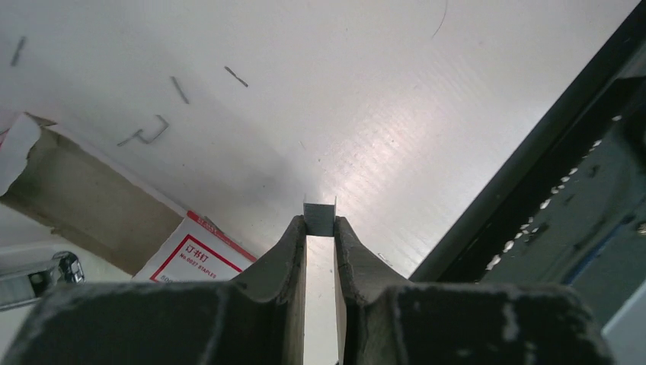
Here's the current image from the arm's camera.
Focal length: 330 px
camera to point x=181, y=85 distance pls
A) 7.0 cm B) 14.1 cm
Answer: B) 14.1 cm
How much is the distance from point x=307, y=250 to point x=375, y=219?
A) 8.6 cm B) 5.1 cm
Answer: A) 8.6 cm
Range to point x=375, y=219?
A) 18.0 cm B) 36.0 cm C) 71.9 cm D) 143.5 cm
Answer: A) 18.0 cm
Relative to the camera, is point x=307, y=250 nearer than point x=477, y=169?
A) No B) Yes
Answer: B) Yes
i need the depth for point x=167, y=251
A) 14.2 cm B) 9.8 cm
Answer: A) 14.2 cm
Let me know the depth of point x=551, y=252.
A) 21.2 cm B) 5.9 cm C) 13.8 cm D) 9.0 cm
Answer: A) 21.2 cm
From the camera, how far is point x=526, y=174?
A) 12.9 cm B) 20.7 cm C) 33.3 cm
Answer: B) 20.7 cm
